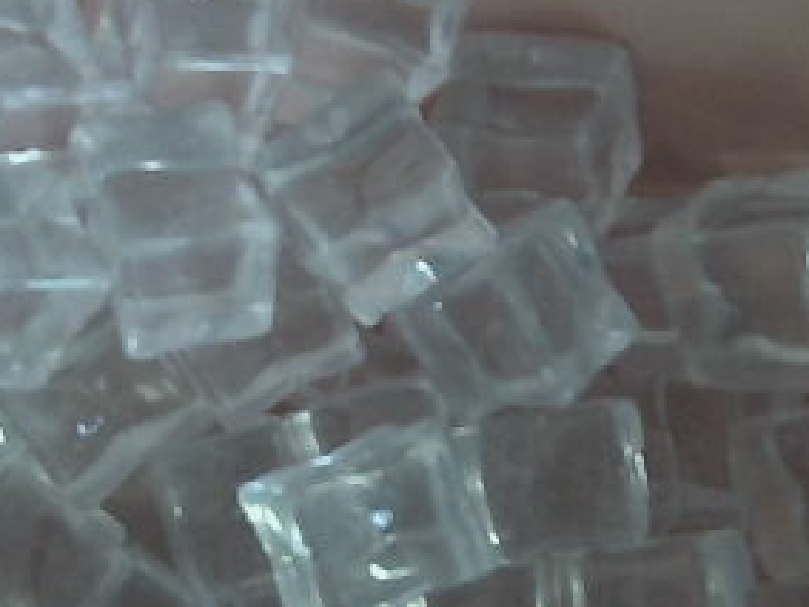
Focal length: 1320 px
Distance of the ice seen at (351, 531) from the lens?
Answer: 6.8 in
To grasp the ice seen at (351, 531), what opening width is needed?
Answer: 0.9 in
The ice seen at (351, 531): how long?
Answer: 1.2 in
